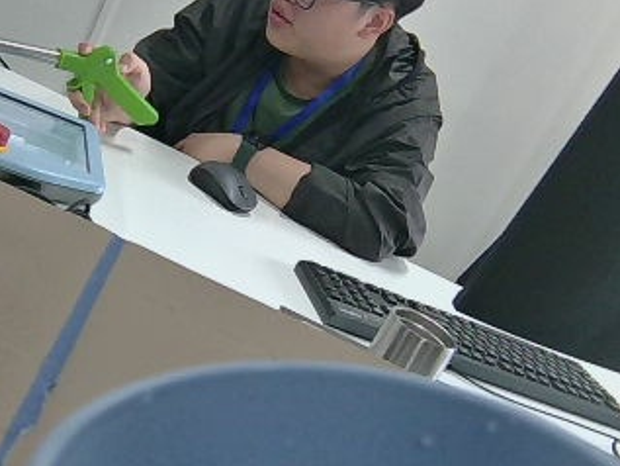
Please determine whether the surface at (x=77, y=204) is closer to the camera than the surface at (x=65, y=398).
A. No
B. Yes
A.
Tell me the distance between the surface at (x=333, y=277) and the surface at (x=65, y=398).
A. 50 in
B. 15 in
C. 28 in
C.
Does the surface at (x=135, y=183) lie beyond 90 in of the camera?
A. No
B. Yes
A.
From where this photo was taken, how far away is the surface at (x=333, y=277)?
A. 17 in
B. 44 in
C. 27 in
B.
Tell me the distance between the camera and the surface at (x=10, y=369).
A. 17 in
B. 30 in
A.
In this picture, how far from the camera is the surface at (x=349, y=222)?
A. 50 in
B. 97 in
A.
What's the z-distance of the surface at (x=34, y=110) from the camera?
A. 21 in
B. 42 in
C. 85 in
B.
